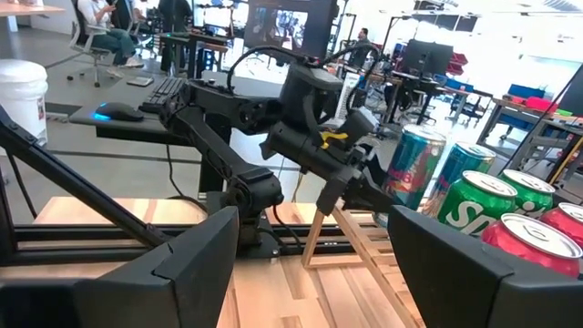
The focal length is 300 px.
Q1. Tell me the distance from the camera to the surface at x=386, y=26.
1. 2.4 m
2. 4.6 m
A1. 2

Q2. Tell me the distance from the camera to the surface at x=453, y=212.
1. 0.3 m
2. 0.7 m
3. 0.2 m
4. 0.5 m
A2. 1

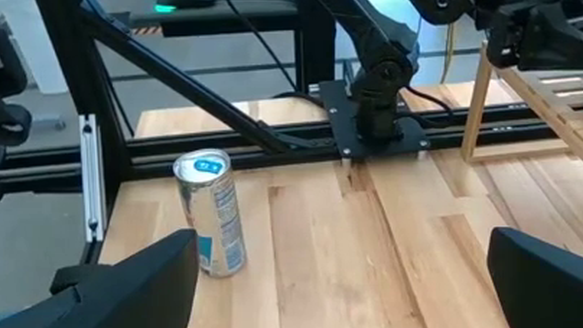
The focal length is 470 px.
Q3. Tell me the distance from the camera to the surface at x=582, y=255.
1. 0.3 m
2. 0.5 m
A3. 2

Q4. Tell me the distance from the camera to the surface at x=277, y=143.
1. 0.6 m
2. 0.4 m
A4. 1

